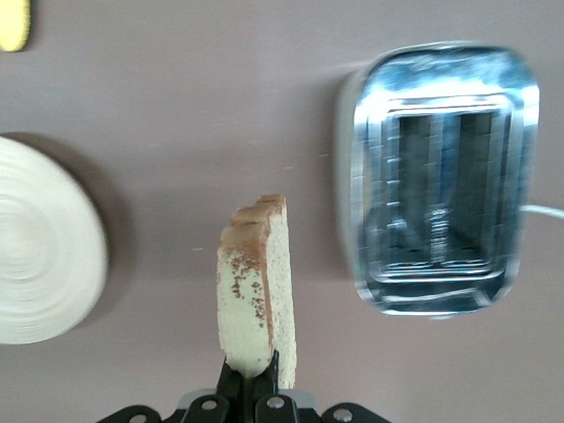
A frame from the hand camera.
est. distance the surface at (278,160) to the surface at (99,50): 26.6 cm
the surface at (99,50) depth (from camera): 51.4 cm
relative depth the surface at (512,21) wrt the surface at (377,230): 11.5 cm
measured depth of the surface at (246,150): 53.5 cm
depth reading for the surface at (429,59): 33.2 cm
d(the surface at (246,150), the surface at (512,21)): 35.6 cm
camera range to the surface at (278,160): 53.7 cm
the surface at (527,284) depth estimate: 56.4 cm
